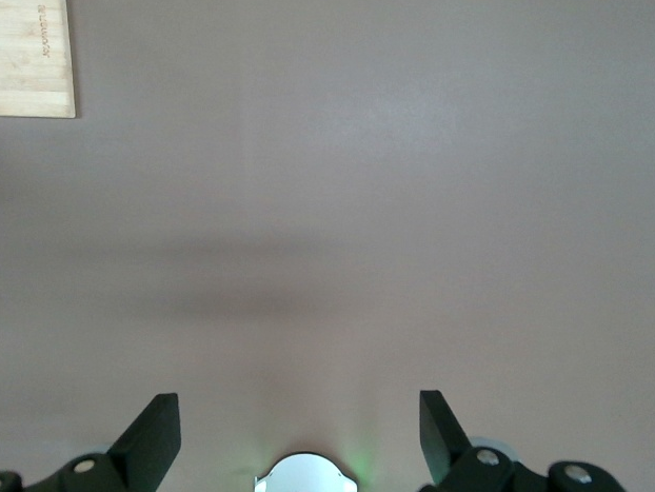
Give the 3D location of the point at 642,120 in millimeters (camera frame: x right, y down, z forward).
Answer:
(485, -193, 623)

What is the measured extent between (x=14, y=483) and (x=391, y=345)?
0.640m

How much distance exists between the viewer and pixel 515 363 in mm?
703

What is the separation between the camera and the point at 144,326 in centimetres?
69.9

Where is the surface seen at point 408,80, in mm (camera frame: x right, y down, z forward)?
(122, -251, 618)

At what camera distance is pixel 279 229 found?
0.664 meters

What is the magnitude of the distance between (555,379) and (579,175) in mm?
353

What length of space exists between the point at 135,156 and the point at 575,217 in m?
0.712

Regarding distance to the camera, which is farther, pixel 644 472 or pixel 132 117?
pixel 644 472

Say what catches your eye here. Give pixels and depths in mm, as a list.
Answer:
- board [30,58]: 612 mm

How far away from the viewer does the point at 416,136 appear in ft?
2.078

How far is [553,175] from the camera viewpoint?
642 mm

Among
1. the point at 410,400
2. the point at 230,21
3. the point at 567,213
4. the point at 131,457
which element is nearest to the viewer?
the point at 131,457

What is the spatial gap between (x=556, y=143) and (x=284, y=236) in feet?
1.482

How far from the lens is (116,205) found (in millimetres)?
660

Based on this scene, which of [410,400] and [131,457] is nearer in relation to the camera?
[131,457]

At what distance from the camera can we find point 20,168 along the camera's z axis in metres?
0.650

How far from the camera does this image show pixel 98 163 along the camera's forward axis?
64.8 cm
